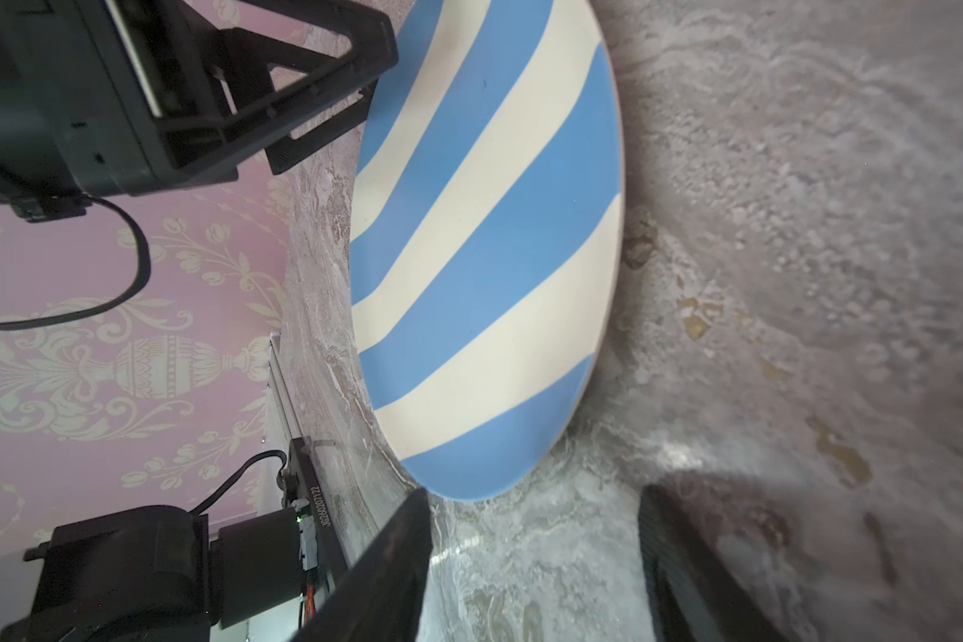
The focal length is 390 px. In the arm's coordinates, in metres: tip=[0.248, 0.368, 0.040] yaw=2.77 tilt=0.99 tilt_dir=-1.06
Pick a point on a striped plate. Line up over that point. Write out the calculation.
Striped plate: at (486, 221)
Going straight down, the gripper lands at: (597, 481)
Offset right in the picture ≈ -0.042 m
Offset up in the picture ≈ 0.078 m
Picture right, in the arm's axes = (cos(yaw), sin(yaw)) = (cos(2.77), sin(2.77)) = (-0.932, 0.363)
Picture up, in the arm's axes = (-sin(yaw), cos(yaw)) = (-0.363, -0.932)
Move = offset right × picture right + offset up × picture up = -0.042 × (-0.932, 0.363) + 0.078 × (-0.363, -0.932) = (0.011, -0.088) m
Target = tip + move = (0.248, 0.368) + (0.011, -0.088) = (0.259, 0.280) m
Distance to move = √(0.011² + (-0.088)²) = 0.089 m
Lined up before moving (within 0.02 m)? 0.089 ≥ 0.02, so no
